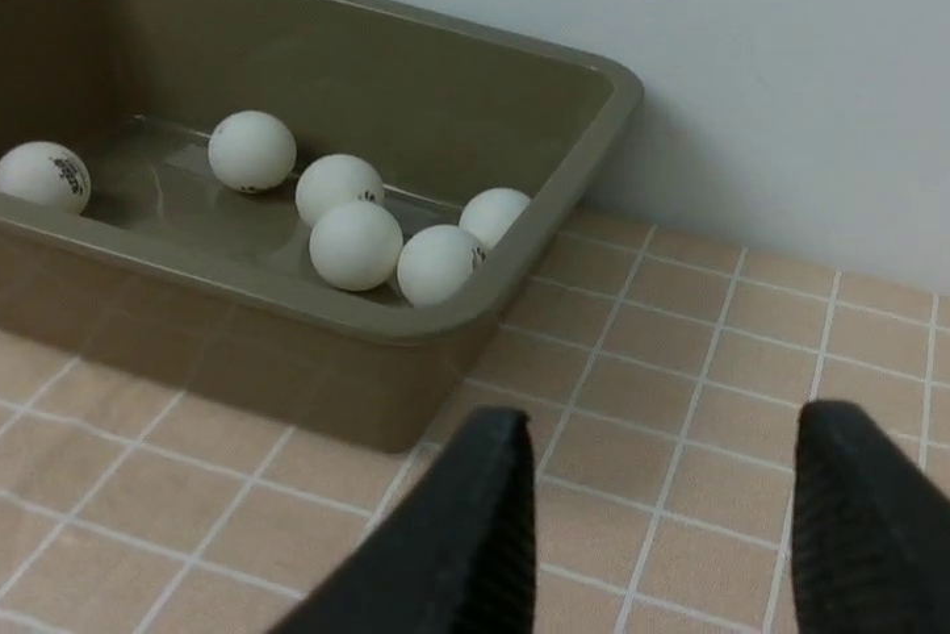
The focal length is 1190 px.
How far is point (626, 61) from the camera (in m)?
0.581
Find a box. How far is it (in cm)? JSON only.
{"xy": [121, 40], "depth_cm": 61.8}
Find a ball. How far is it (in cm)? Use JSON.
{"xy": [250, 149], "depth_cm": 56.9}
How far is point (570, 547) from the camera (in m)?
0.434
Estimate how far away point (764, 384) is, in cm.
52.4
